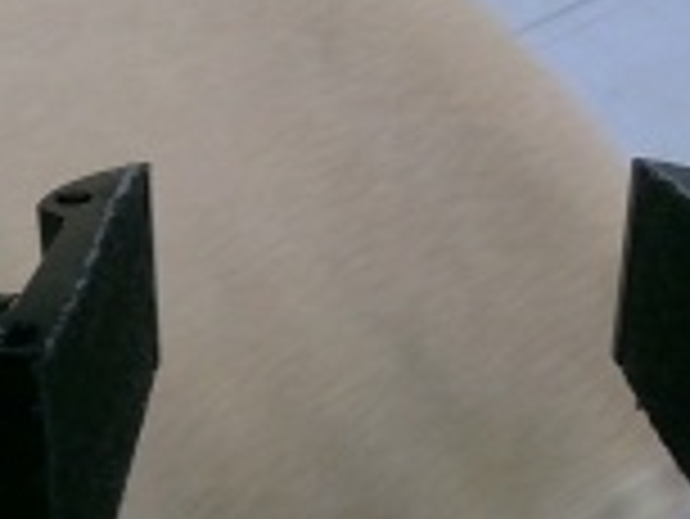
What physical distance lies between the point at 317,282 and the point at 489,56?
0.062 metres

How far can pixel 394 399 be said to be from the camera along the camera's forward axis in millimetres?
162

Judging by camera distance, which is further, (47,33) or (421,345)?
(47,33)

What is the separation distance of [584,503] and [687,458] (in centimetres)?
6.3

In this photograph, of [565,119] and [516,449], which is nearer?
[516,449]

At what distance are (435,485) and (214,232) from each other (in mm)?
58

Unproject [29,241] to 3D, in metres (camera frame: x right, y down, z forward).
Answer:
(-0.057, -0.003, 0.173)

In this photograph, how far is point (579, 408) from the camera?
6.40 inches

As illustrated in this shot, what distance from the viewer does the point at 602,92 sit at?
7.64 inches

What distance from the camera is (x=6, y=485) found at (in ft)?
0.237

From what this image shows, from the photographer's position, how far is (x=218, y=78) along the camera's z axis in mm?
193

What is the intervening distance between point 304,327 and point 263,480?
27mm

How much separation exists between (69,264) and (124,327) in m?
0.013

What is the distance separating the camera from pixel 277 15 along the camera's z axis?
202 millimetres

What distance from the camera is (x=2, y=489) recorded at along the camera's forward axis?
0.072 meters

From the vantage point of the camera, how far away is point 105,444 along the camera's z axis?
0.087m

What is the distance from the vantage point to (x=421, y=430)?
16.0 centimetres

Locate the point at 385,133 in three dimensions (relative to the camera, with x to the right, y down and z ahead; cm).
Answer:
(0.7, -2.4, 18.8)

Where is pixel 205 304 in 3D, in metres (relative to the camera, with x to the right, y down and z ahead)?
(-0.024, 0.008, 0.169)

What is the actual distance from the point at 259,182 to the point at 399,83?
36mm
